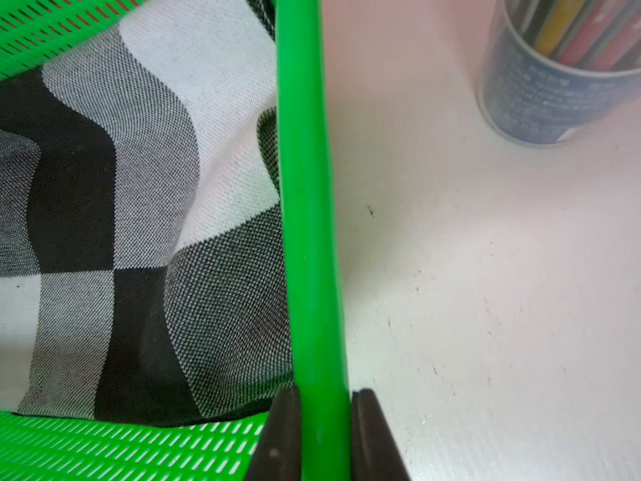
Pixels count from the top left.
Input: Does the hand have to go higher or lower in its camera image to point at the basket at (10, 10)?
A: up B: down
Output: A
Input: distance gripper fingertips→the houndstooth cloth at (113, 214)?
A: 11.1 cm B: 19.6 cm
Output: B
Input: am i left of the basket
A: Yes B: No
Output: B
Input: Would moving the gripper 20 cm in its pointing direction leave it still before the basket?
A: No B: Yes
Output: A
